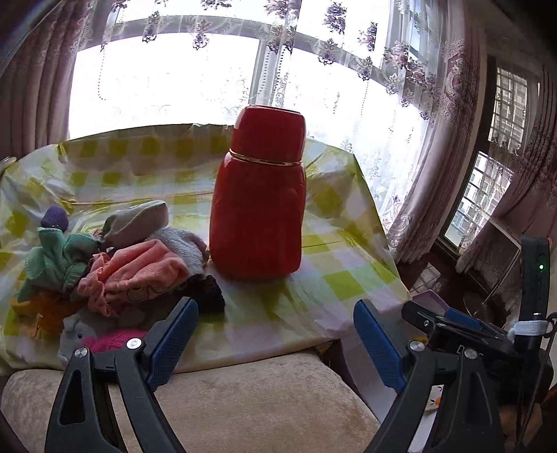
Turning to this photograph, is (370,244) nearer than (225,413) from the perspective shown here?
No

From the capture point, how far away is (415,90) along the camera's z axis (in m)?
0.784

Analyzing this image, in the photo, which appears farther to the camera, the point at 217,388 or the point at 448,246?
the point at 448,246

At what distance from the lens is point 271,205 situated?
0.778 ft

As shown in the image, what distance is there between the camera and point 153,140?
517 mm

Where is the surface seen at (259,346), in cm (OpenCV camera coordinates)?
(-1.7, 12.0, 22.3)

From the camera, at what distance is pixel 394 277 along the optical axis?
35.7 cm

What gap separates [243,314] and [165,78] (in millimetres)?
746

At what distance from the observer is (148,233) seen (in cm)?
24.4

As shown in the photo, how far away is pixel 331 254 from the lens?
391 millimetres

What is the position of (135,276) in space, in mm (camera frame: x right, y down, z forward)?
(-138, 36, 179)

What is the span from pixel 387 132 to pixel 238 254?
1.036 metres

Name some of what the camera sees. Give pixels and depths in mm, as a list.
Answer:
- beige cushion (243,400): 141 mm
- tall red thermos (259,198): 235 mm
- yellow-green checked tablecloth (348,278): 345 mm

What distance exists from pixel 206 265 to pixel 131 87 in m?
0.658

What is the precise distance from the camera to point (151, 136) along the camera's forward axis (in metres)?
0.511

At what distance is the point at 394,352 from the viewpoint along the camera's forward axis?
0.207ft

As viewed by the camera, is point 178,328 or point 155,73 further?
point 155,73

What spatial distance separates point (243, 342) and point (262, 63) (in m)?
0.827
